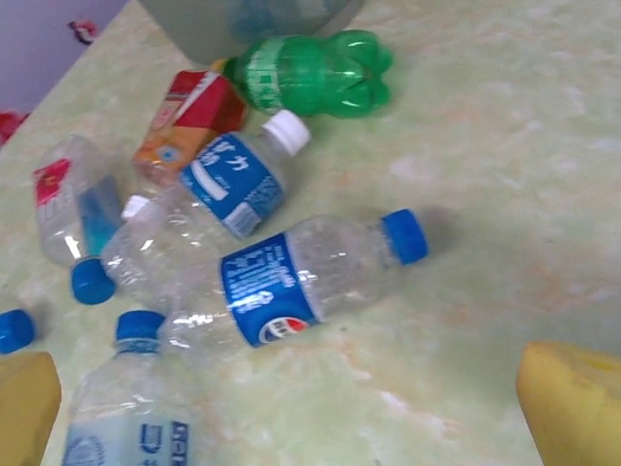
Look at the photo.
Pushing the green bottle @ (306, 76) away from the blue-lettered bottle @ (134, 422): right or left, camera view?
right
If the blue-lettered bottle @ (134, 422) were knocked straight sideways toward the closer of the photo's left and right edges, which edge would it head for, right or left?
left
